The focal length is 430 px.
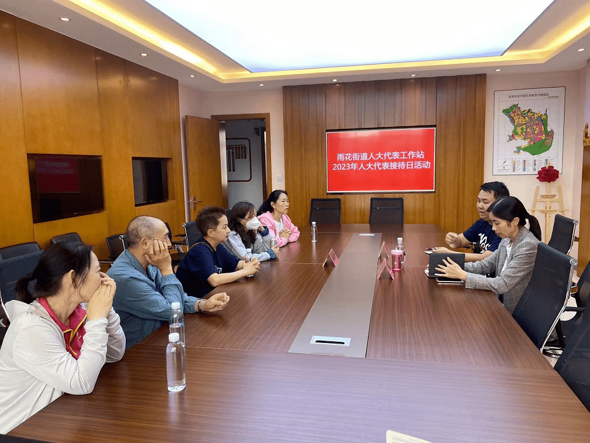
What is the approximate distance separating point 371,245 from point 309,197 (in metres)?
2.96

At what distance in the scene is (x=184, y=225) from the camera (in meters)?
3.92

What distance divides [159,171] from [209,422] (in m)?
5.03

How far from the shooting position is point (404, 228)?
5.00 m

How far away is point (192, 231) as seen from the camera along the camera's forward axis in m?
3.94

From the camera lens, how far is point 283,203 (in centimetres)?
448

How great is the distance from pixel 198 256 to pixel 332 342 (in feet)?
3.85

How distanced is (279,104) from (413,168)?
231cm

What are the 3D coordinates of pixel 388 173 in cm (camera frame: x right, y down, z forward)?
(144, -73, 661)

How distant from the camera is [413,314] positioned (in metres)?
2.01

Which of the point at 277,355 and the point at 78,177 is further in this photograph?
the point at 78,177

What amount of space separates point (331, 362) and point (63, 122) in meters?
3.61

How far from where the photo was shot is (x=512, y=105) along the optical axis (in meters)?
6.14

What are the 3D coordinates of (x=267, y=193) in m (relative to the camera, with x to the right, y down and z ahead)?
(-0.47, -0.47, 7.28)

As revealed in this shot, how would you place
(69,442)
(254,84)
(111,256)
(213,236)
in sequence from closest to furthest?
(69,442) < (213,236) < (111,256) < (254,84)

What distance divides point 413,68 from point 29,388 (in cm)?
551

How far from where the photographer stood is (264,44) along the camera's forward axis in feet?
16.3

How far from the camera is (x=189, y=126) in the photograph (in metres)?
6.23

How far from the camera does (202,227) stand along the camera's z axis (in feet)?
9.03

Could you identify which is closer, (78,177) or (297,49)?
(78,177)

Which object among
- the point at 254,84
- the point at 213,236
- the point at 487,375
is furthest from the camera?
the point at 254,84

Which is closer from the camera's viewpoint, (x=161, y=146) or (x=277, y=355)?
(x=277, y=355)

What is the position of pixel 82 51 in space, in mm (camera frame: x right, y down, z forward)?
(-2073, -1658, 4229)
